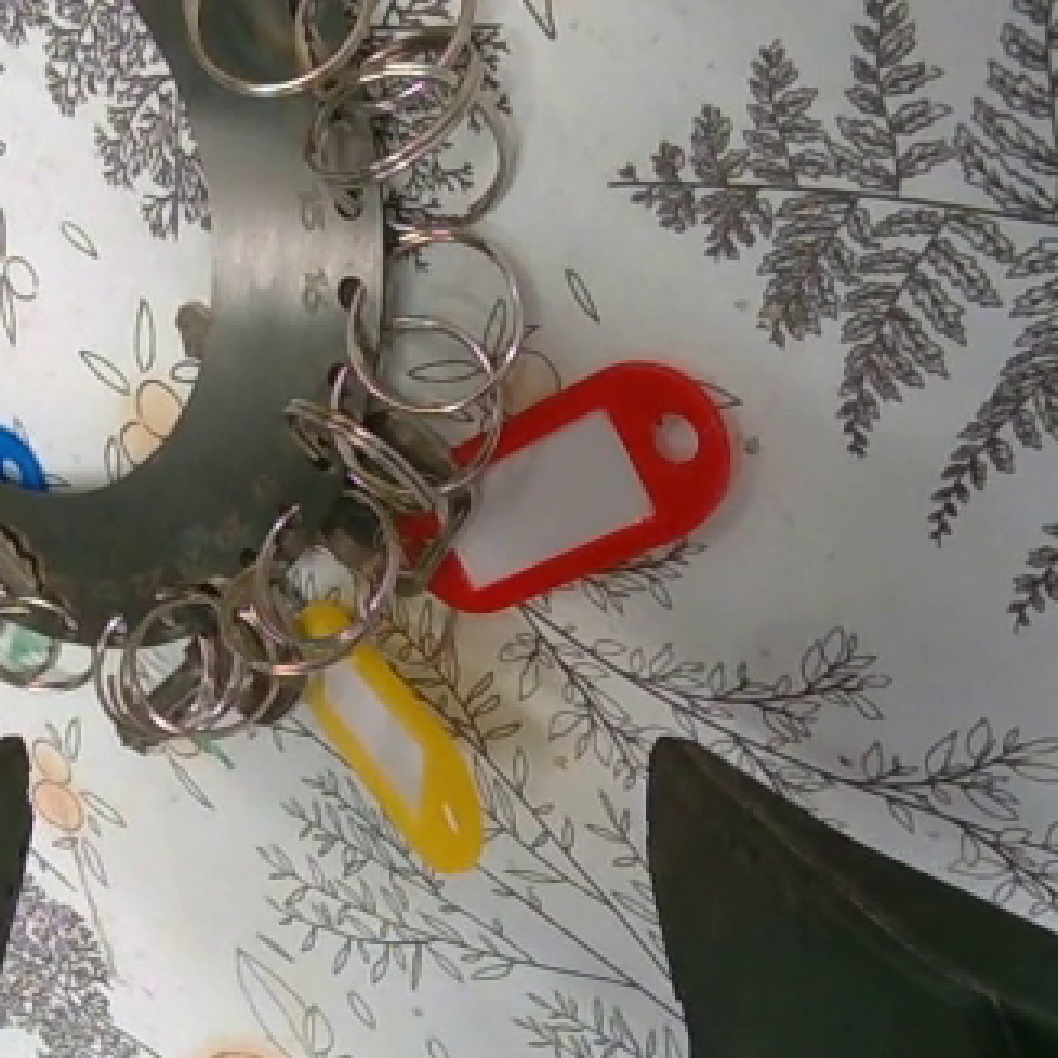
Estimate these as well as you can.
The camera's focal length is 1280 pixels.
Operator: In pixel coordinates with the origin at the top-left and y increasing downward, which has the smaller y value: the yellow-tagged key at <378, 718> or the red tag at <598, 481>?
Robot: the red tag
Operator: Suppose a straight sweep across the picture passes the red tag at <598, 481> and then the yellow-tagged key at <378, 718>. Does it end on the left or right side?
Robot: left
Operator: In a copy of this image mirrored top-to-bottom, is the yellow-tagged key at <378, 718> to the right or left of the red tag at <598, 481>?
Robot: left
